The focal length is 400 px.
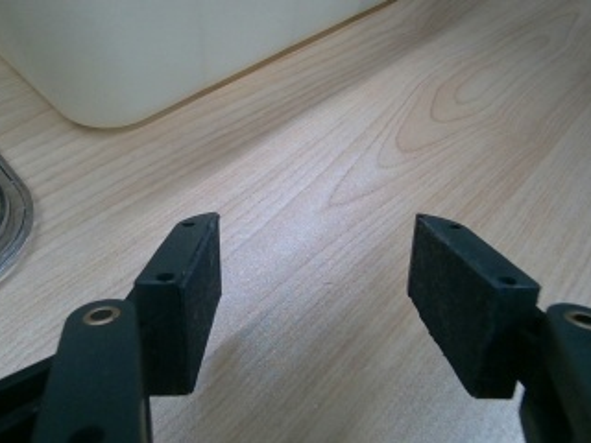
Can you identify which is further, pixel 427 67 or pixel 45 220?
pixel 427 67

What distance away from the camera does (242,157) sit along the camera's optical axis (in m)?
0.162

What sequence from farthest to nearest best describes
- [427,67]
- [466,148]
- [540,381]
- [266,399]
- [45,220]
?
[427,67]
[466,148]
[45,220]
[266,399]
[540,381]

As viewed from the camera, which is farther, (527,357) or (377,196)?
(377,196)

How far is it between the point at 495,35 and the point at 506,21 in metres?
0.025

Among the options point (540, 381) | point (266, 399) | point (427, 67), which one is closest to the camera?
point (540, 381)

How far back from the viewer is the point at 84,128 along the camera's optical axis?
0.164 metres

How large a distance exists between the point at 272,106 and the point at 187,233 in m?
0.114

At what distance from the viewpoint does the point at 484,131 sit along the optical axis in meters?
0.186

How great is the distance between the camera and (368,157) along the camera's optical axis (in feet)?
0.552

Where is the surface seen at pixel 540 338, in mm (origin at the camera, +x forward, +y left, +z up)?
(66, -39, -19)

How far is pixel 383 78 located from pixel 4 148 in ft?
0.572

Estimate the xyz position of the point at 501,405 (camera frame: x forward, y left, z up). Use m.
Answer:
(0.111, -0.056, -0.050)

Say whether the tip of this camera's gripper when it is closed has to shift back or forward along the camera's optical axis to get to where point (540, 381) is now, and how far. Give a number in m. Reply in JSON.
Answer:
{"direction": "back", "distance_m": 0.050}

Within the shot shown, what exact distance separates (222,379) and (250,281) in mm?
31

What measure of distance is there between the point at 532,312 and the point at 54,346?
0.382 ft

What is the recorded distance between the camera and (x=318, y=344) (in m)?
0.117

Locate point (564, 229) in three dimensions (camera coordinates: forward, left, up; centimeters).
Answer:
(15.3, -10.0, -0.3)

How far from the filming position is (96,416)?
0.147 feet

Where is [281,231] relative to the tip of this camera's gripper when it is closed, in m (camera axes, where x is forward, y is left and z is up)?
(0.027, 0.009, 0.004)

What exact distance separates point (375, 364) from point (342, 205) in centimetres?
5.9

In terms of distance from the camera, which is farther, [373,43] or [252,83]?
[373,43]

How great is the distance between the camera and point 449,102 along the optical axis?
19.8 cm

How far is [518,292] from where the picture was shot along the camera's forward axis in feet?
0.220

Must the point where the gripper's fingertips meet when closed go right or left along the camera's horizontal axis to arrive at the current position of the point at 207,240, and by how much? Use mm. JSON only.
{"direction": "left", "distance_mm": 23}

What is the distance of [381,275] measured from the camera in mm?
133

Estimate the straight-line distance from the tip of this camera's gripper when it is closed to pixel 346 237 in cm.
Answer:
3.1
